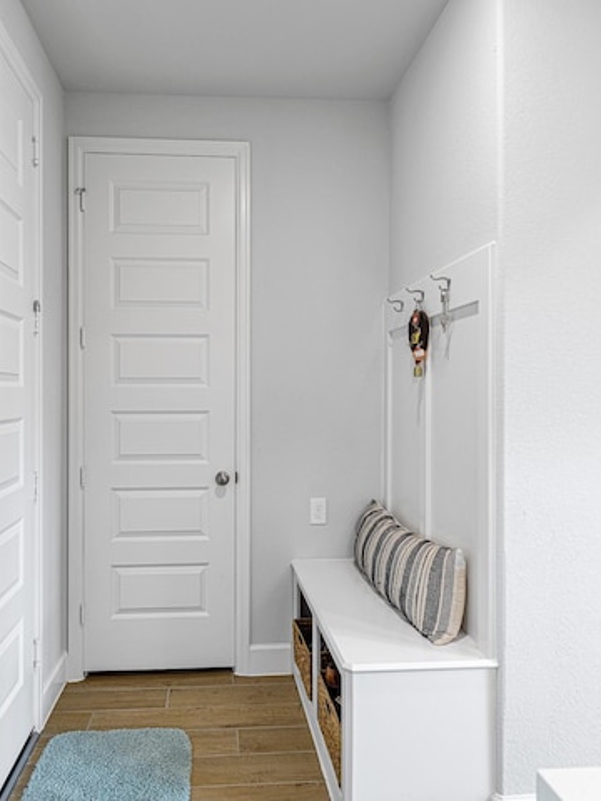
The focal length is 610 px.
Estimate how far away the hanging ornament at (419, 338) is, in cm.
216.8
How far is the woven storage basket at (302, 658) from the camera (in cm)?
251.2
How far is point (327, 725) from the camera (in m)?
1.99
